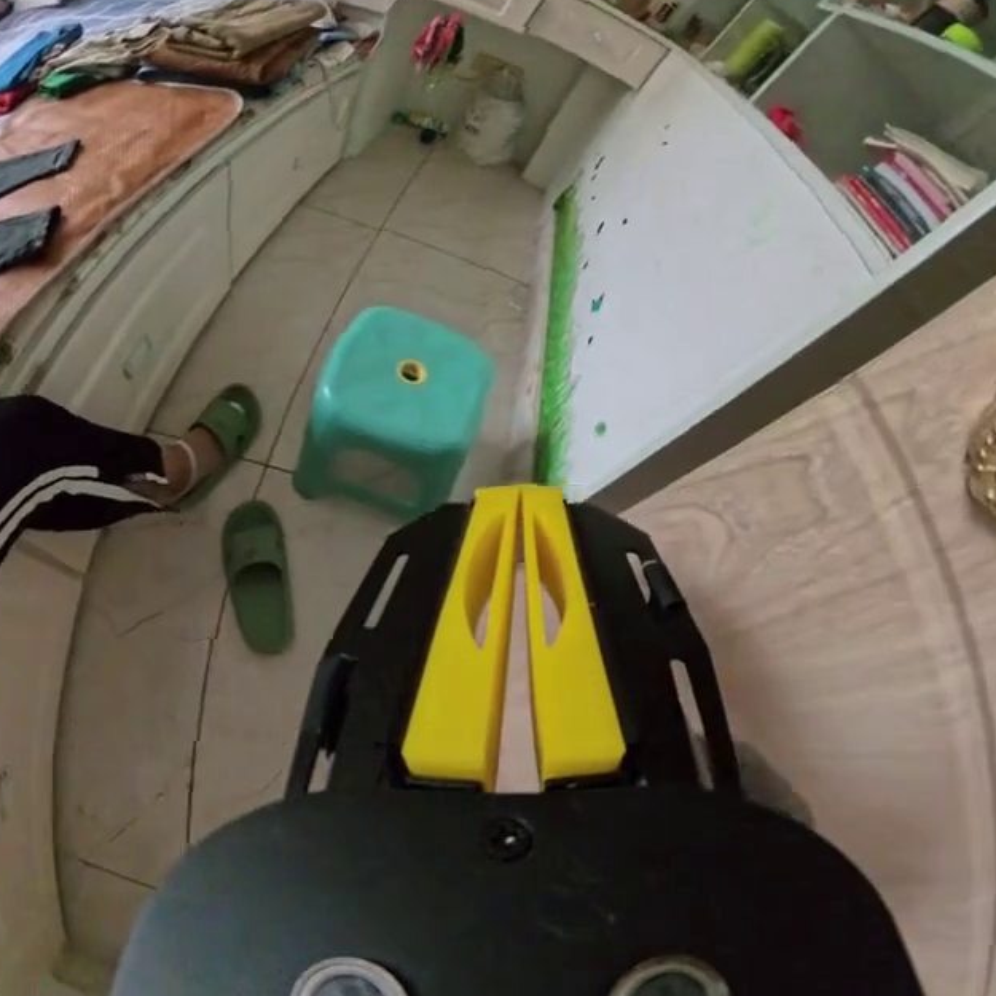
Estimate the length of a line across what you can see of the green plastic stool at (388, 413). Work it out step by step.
Actual size ≈ 29.8 cm
Edges: (314, 393), (477, 437)
Size in the image = √((477 - 314)² + (437 - 393)²) = 169 px
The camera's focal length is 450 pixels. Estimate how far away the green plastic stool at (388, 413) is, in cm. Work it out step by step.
Depth = focal length × actual size / size in the image = 450 × 29.8 / 169 = 79.3 cm
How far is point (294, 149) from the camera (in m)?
0.91
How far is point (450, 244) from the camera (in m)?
1.49
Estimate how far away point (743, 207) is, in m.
0.55
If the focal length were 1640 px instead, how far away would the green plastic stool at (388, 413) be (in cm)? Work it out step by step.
Depth = focal length × actual size / size in the image = 1640 × 29.8 / 169 = 289.2 cm
